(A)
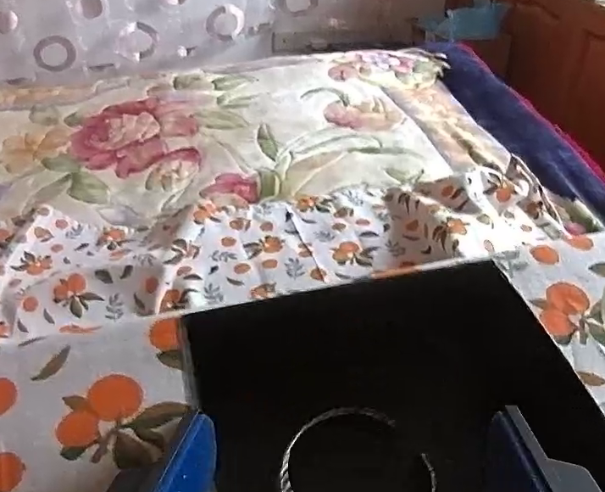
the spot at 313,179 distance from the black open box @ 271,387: 66.2 cm
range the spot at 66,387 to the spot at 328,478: 12.9 cm
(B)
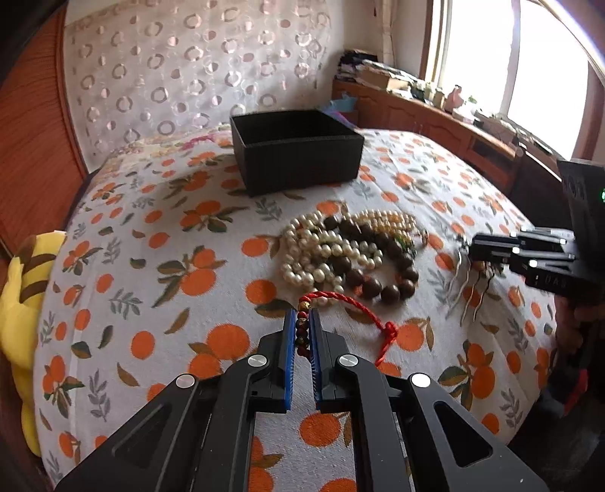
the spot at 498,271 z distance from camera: 17.8 cm
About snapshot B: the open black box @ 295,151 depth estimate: 20.3 cm
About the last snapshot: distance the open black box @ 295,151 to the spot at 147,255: 16.5 cm
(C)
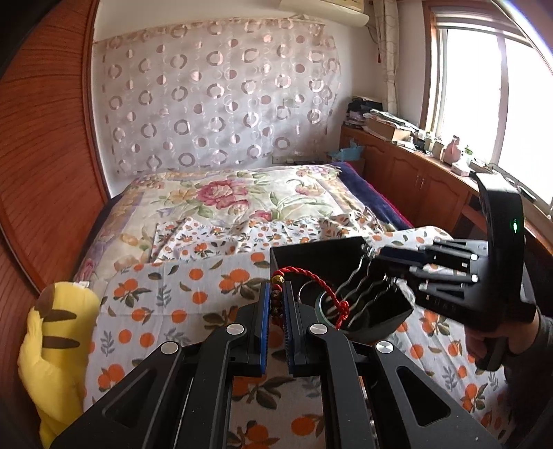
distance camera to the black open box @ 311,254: 26.5 cm
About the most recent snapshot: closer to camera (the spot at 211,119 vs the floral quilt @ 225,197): the floral quilt @ 225,197
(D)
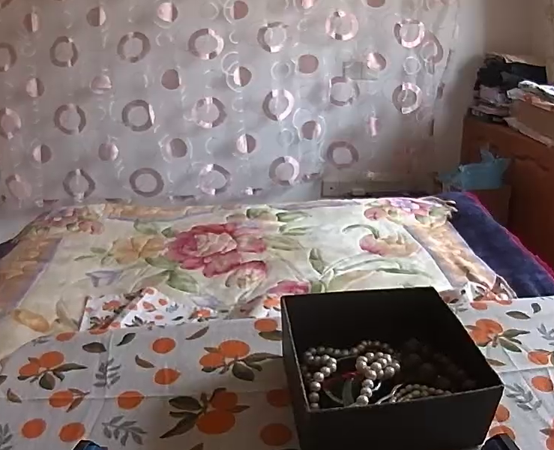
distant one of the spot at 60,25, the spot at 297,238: the spot at 60,25
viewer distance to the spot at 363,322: 36.1 cm
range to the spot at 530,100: 171.0 cm
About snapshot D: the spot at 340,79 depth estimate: 210.9 cm
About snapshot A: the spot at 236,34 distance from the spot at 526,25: 108.0 cm
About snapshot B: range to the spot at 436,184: 27.9 cm
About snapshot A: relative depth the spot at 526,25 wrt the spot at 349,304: 142.1 cm
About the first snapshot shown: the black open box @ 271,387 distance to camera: 20.5 cm
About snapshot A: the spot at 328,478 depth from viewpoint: 18.4 cm
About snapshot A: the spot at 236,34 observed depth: 190.7 cm
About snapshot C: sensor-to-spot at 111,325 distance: 19.8 cm
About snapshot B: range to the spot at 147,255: 17.2 cm
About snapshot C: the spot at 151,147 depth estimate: 161.7 cm
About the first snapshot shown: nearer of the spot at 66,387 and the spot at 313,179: the spot at 66,387
